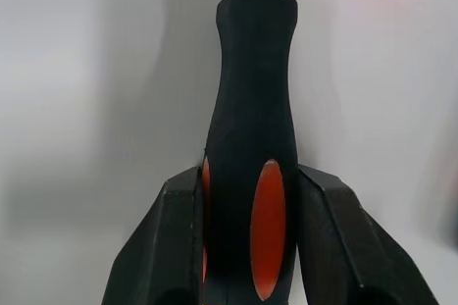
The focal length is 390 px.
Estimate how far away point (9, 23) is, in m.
0.092
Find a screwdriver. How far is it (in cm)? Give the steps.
Location: (250, 149)
Endpoints: (204, 157), (296, 157)
Size in the image = 296 - 204 = 92 px
Physical size ~ 2.1 cm
Depth = focal length * physical size / size in the image = 390 * 2.1 / 92 = 8.9 cm
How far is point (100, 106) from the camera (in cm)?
9.7
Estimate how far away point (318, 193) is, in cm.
7.7
